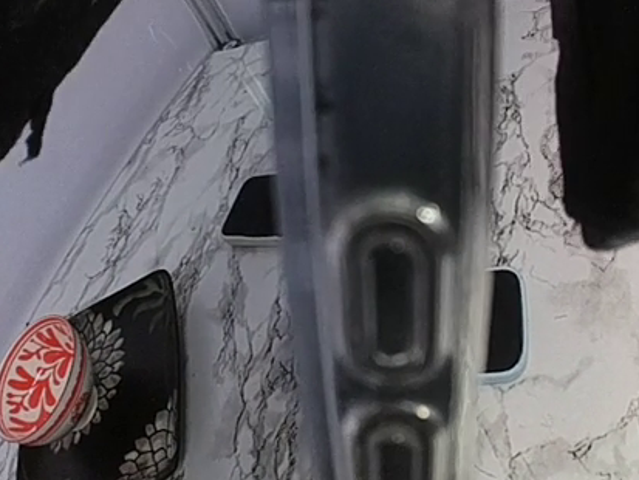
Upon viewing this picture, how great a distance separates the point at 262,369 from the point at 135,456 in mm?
121

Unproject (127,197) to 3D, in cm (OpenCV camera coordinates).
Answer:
(-23.6, -4.9, 61.2)

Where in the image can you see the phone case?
[381, 291]

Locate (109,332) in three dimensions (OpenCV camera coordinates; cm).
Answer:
(-19.5, 8.5, 45.3)

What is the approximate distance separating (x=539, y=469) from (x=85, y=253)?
0.528 meters

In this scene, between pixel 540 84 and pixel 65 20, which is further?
pixel 540 84

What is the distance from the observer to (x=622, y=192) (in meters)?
0.038

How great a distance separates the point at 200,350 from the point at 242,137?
262 millimetres

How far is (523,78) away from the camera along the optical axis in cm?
43.1

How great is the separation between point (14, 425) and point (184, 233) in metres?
0.246

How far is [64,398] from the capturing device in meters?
0.347

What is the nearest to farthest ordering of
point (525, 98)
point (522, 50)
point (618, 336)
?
point (618, 336), point (525, 98), point (522, 50)

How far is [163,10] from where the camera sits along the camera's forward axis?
0.737m

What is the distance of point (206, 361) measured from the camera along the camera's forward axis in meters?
0.396

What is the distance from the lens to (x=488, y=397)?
0.924ft

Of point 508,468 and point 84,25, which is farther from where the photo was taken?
point 508,468

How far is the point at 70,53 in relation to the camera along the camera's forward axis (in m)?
0.067

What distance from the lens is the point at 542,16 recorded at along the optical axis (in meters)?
0.478
